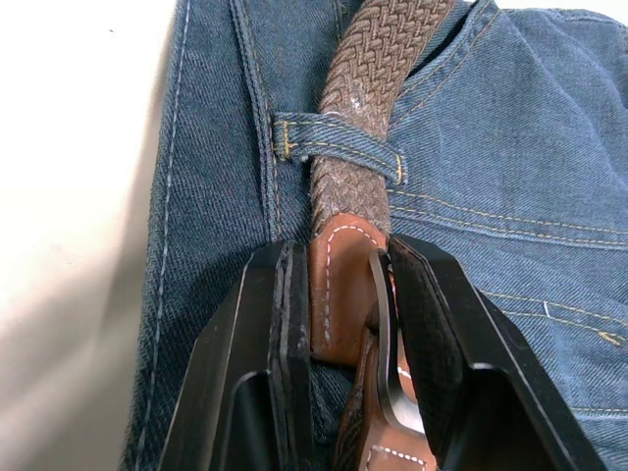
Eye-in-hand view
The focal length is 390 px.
By my estimate, the spot at (259, 152) is 107 mm from the camera.
Between the spot at (442, 436) and the spot at (238, 50), the one that lies farther from the camera is the spot at (238, 50).
Looking at the spot at (130, 426) and the spot at (61, 36), the camera sits closer to the spot at (130, 426).
In this photo, of the spot at (306, 340) and the spot at (99, 251), the one closer to the camera is the spot at (306, 340).
The actual distance between the spot at (130, 426) and the spot at (61, 36) is close to 102 mm.
